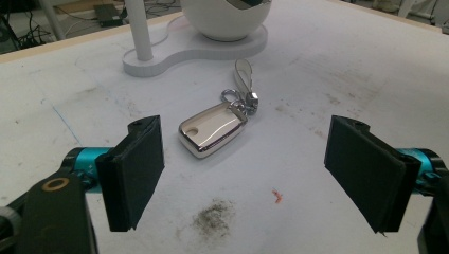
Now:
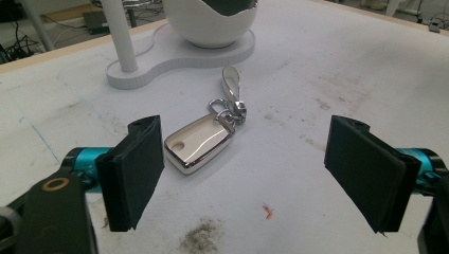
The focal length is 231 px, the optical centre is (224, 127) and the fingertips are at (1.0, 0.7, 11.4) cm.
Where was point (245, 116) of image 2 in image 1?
[257, 107]
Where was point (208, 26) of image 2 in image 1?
[222, 19]
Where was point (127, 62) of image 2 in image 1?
[143, 51]
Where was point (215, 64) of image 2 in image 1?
[228, 56]
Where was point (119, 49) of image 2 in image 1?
[136, 38]
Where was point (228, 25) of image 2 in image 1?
[242, 19]
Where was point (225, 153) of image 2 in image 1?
[236, 141]
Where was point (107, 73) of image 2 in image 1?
[123, 61]
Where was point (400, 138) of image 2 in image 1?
[408, 134]
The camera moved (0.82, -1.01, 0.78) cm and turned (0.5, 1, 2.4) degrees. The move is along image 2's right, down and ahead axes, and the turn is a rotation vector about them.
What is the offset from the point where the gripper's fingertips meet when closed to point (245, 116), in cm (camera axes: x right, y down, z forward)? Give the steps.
Match in image 1: (257, 107)
Lens distortion: small
With the camera's turn undone = (257, 107) rotated by (-0.5, -1, -2.4) degrees = (252, 108)
Disparity in y = 108 − 116 = -8 px, too small to triangulate
Depth ≈ 26.0 cm
Right of the camera = (x − centre x) × depth ÷ focal length = (245 − 224) × 26.0 ÷ 231 = 2.4 cm
Down from the camera = (y − centre y) × depth ÷ focal length = (116 − 127) × 26.0 ÷ 231 = -1.2 cm
From the fingertips = (right, down, depth) − fingertips = (2.4, -1.2, 26.0) − (1.0, 0.7, 11.4) = (1.4, -1.9, 14.6) cm
Between the fingers? no
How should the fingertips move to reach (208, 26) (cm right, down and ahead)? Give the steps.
Match in image 1: (222, 19)
Lens distortion: small
With the camera's turn undone = (222, 19) rotated by (-0.5, -1, -2.4) degrees = (214, 22)
Disparity in x = 214 − 208 = 6 px, too small to triangulate
Depth ≈ 30.4 cm
Right of the camera = (x − centre x) × depth ÷ focal length = (208 − 224) × 30.4 ÷ 231 = -2.1 cm
Down from the camera = (y − centre y) × depth ÷ focal length = (26 − 127) × 30.4 ÷ 231 = -13.3 cm
From the fingertips = (right, down, depth) − fingertips = (-2.1, -13.3, 30.4) − (1.0, 0.7, 11.4) = (-3.1, -14.0, 19.0) cm
Between the fingers? no
